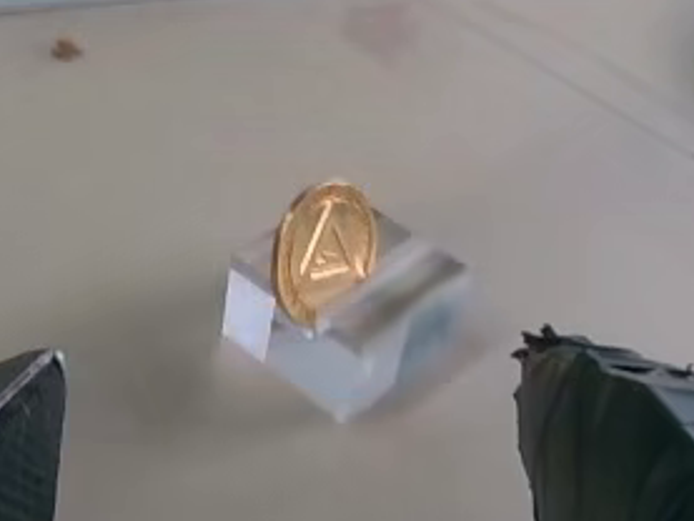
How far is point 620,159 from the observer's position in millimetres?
246

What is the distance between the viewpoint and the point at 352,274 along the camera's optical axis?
0.541 feet

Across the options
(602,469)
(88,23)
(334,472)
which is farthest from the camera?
(88,23)

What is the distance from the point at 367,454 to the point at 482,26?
164 mm

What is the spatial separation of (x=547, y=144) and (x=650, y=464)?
17.5cm

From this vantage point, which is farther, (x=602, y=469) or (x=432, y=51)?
(x=432, y=51)

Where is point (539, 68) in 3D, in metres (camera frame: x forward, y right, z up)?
(0.274, 0.050, 0.050)

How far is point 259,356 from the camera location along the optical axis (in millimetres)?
171

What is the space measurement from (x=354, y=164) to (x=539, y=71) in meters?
0.074

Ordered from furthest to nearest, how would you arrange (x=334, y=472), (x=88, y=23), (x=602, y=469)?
(x=88, y=23) → (x=334, y=472) → (x=602, y=469)

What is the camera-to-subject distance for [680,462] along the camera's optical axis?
0.075 metres

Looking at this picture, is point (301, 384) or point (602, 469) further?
point (301, 384)

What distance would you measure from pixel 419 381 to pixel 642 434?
95 millimetres

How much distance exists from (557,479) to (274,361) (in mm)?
79

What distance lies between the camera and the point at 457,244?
8.20 inches

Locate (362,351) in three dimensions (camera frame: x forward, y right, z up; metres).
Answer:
(0.156, 0.002, -0.014)

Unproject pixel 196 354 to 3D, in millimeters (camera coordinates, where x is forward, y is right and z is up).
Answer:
(170, -26, -16)

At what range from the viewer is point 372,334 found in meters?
0.159

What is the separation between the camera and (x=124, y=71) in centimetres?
23.8

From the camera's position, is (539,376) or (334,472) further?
(334,472)

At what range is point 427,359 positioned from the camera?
17.8cm

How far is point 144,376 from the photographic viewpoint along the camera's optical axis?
0.163 meters

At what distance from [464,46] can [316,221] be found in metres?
0.131
